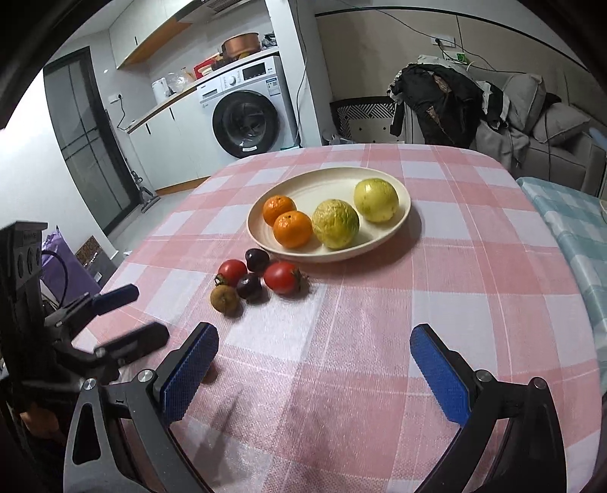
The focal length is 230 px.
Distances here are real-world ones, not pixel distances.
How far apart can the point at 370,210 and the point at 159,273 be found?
0.969ft

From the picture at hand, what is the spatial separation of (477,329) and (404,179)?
261mm

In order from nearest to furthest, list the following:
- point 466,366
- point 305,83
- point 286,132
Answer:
point 466,366 → point 305,83 → point 286,132

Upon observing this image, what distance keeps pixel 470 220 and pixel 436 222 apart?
0.165 feet

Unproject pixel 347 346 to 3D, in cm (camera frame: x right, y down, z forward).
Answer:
(2.5, 6.4, 16.6)

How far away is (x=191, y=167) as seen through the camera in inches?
64.29

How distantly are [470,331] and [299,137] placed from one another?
1.392 meters

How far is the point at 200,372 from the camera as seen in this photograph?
8.6 cm

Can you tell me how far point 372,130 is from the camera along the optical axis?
1550 mm

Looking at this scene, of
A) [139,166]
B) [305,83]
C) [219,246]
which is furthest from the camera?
[139,166]

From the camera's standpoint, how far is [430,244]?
22.4 centimetres

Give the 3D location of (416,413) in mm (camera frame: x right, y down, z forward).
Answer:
(67, 99, 118)

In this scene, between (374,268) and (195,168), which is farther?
(195,168)

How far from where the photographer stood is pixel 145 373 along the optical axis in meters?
0.063

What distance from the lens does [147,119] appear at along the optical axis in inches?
51.83

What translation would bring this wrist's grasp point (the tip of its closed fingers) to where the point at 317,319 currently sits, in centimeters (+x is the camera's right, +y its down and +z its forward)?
(0.2, 1.1, 5.9)

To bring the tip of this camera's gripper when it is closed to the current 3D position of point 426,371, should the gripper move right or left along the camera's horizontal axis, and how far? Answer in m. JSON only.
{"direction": "right", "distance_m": 0.050}

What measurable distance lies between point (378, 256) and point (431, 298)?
69 mm

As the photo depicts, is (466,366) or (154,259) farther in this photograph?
(154,259)

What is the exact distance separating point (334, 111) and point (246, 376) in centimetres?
176.3

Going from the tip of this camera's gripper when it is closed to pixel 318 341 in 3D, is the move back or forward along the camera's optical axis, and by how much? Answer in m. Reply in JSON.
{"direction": "forward", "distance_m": 0.044}

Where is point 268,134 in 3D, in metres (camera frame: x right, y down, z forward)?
(-0.270, -0.756, 1.212)

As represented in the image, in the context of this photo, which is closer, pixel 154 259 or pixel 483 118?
pixel 154 259

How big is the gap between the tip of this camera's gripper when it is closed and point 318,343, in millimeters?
51

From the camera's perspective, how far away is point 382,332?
16.8cm

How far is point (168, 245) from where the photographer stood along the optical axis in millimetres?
332

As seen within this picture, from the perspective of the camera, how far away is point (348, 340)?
16.9 centimetres
